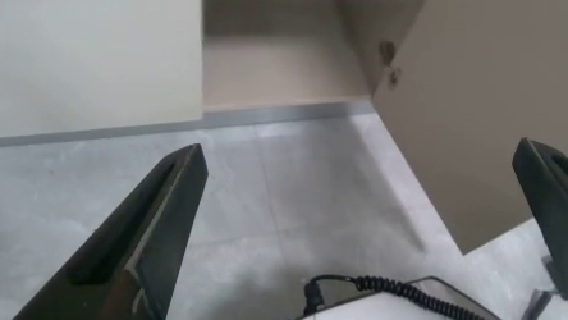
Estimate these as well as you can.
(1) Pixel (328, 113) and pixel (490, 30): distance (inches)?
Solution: Estimated: 19.3 in.
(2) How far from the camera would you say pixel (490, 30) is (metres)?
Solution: Roughly 0.583 m from the viewpoint.
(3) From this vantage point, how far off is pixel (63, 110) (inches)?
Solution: Approximately 29.1 in.
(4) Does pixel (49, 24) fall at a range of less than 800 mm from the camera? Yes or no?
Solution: Yes.
